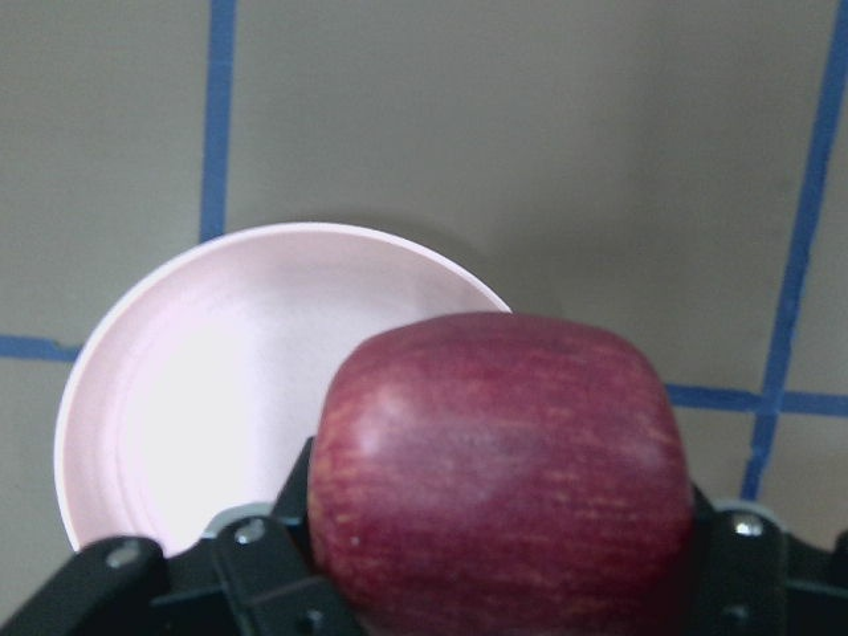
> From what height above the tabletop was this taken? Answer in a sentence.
The camera is at 26 centimeters.
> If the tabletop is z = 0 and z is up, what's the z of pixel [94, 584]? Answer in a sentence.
Its height is 16 centimeters.
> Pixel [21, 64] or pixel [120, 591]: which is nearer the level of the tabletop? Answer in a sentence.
Pixel [21, 64] is lower.
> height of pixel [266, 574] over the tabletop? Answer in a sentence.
Its height is 16 centimeters.
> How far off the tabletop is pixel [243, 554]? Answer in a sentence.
Its height is 16 centimeters.
